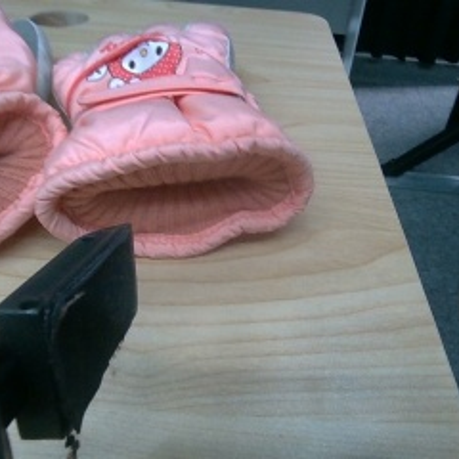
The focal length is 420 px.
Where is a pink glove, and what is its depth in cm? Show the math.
Position in the image: (174, 163)
Edges: (55, 151), (281, 132)
Span in pixels = √((281 − 55)² + (151 − 132)²) = 227 px
Real span ≈ 7.9 cm
Depth = focal length × real span / span in pixels = 420 × 7.9 / 227 = 14.6 cm
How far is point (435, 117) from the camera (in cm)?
163.0
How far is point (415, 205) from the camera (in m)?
1.217
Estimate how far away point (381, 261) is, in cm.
17.5
